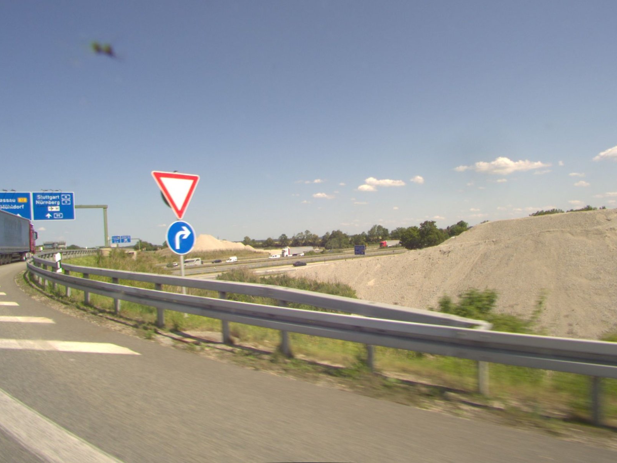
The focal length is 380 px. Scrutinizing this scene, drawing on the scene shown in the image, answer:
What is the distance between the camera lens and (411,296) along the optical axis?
34.8 m

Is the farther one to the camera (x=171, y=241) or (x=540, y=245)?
(x=540, y=245)

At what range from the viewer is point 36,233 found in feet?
130

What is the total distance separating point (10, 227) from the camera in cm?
3040

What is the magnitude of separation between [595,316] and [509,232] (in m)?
20.1

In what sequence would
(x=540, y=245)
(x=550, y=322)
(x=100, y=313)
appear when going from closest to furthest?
1. (x=100, y=313)
2. (x=550, y=322)
3. (x=540, y=245)

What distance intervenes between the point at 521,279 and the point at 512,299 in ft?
6.69

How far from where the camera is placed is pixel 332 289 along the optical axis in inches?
1639

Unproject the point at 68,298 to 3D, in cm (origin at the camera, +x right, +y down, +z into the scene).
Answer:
(-681, 181, 1071)

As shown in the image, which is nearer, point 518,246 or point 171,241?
point 171,241

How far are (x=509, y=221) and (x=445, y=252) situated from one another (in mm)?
11044

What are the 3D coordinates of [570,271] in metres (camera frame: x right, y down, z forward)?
(17.87, 2.66, 25.79)

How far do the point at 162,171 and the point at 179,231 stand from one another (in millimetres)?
1343

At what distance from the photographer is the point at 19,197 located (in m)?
54.8

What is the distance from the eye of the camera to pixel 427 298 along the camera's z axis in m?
33.4

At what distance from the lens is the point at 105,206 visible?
194 feet

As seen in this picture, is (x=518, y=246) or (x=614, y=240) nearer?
(x=614, y=240)

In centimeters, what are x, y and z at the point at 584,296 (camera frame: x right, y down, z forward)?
(1742, 394, 2383)

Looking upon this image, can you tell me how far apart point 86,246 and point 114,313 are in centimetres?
5163

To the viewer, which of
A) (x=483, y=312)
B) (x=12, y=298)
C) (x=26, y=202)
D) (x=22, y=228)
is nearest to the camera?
(x=483, y=312)

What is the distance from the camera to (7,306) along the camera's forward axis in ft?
30.8

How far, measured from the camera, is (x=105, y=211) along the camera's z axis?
59149mm

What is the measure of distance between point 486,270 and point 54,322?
99.7ft
